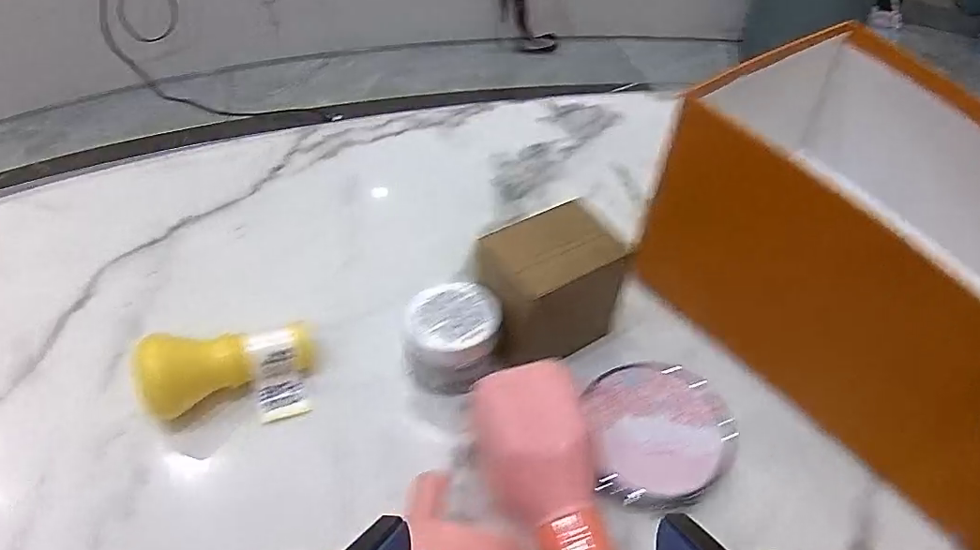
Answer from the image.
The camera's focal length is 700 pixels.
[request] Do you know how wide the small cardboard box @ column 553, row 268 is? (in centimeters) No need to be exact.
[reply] Looks like 6 centimeters.
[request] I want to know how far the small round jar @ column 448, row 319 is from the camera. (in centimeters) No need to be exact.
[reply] Around 30 centimeters.
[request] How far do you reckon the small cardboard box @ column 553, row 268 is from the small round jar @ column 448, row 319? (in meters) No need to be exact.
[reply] About 0.05 meters.
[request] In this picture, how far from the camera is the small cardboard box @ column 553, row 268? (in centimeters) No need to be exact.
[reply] It's 29 centimeters away.
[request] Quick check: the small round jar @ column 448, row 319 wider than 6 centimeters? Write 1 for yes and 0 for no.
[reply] 0
